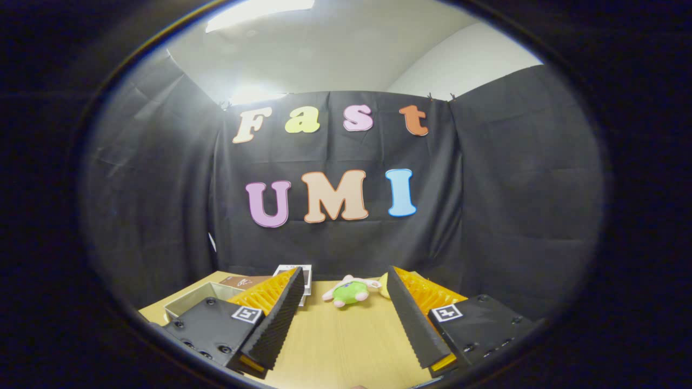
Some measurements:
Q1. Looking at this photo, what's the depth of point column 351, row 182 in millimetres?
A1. 1020

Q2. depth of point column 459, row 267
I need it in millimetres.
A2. 1001

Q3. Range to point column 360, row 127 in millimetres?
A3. 1052

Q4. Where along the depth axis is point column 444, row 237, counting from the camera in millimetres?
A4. 1018

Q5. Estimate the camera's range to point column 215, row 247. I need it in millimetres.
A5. 904

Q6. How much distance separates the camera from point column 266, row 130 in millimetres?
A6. 1018

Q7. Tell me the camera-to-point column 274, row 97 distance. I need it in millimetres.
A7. 1038

